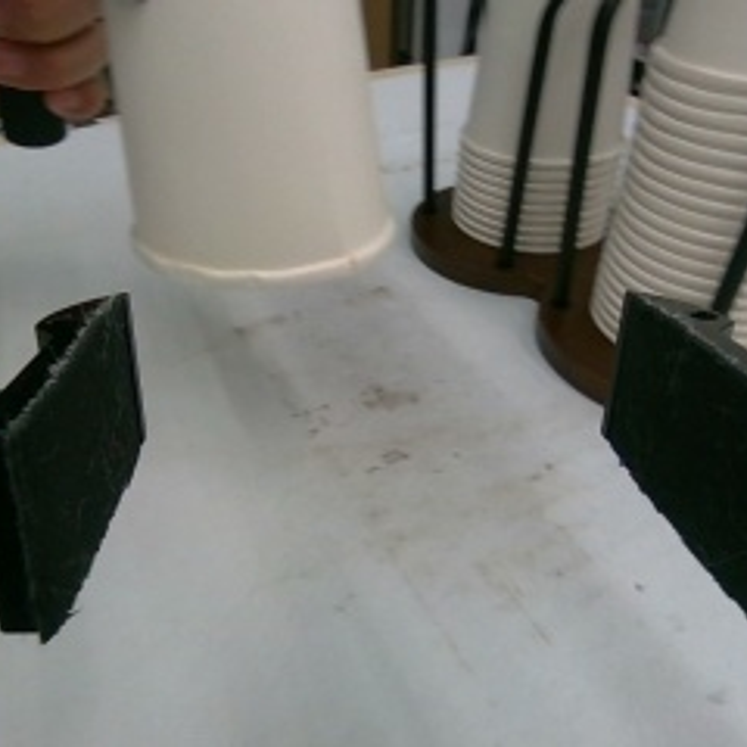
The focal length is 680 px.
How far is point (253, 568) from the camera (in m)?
0.20
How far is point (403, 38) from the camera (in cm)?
215.2
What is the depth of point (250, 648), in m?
0.18
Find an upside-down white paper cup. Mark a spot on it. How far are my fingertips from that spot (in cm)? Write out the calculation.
Where the fingertips would meet: pixel (373, 412), depth ≈ 11.2 cm
Upside-down white paper cup: pixel (244, 132), depth ≈ 14.4 cm
Ahead = object depth - fingertip depth = 14.4 - 11.2 = 3.2 cm
Right of the fingertips ≈ -2.5 cm
Down from the fingertips ≈ -5.8 cm
Straight-line distance = sqrt(ahead^2 + right^2 + down^2) = sqrt(3.2^2 + (-2.5)^2 + (-5.8)^2) = 7.1 cm
